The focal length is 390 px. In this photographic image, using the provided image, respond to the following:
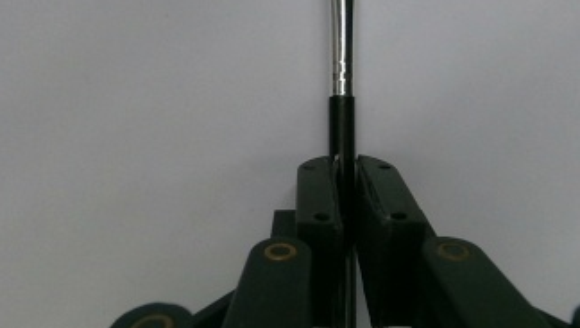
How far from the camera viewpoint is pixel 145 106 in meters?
0.115

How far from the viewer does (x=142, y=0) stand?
4.61 inches

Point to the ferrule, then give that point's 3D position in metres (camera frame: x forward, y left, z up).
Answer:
(339, 52), at (0.111, -0.014, 0.032)

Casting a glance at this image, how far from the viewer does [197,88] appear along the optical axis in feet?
0.377

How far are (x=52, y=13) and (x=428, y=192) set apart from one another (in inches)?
4.84

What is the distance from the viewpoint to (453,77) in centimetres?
11.1

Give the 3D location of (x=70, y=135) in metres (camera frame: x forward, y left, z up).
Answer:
(0.116, 0.064, 0.008)

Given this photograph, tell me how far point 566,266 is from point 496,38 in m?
0.069

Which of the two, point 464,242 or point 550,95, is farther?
point 550,95

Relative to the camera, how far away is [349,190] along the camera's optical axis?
0.314 feet

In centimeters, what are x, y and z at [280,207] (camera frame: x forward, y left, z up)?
(11.2, 0.3, -1.2)

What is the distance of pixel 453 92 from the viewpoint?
0.365 ft

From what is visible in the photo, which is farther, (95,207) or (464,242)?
(95,207)

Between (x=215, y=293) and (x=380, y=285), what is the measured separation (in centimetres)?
5.6

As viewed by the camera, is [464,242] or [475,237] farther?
[475,237]

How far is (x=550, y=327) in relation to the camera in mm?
49

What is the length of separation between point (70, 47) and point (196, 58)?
3.8 centimetres

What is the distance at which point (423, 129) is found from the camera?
0.365 feet

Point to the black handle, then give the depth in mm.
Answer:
(341, 122), 106 mm
